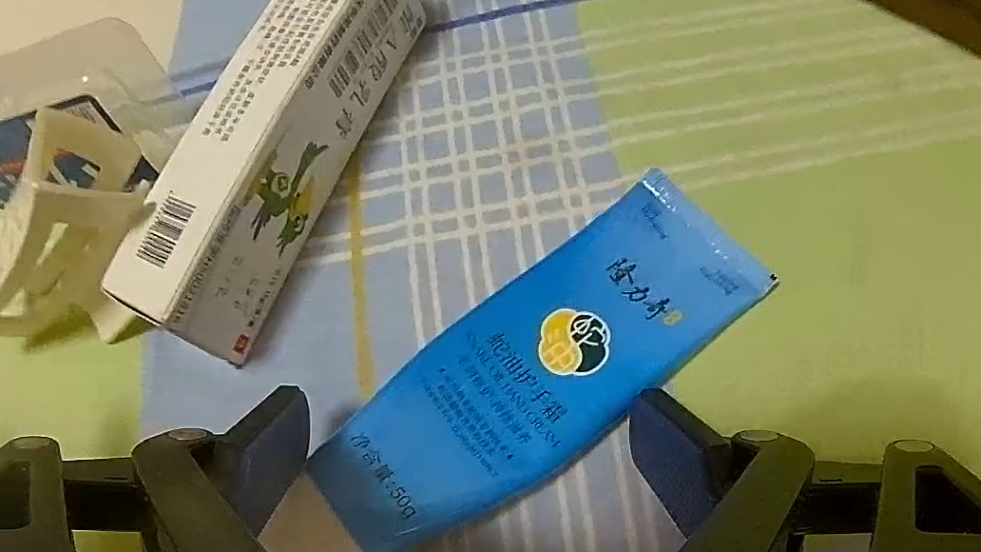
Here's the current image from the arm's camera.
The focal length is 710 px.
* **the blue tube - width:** 4.3 centimeters.
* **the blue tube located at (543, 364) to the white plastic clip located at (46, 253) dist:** 13.3 centimeters.
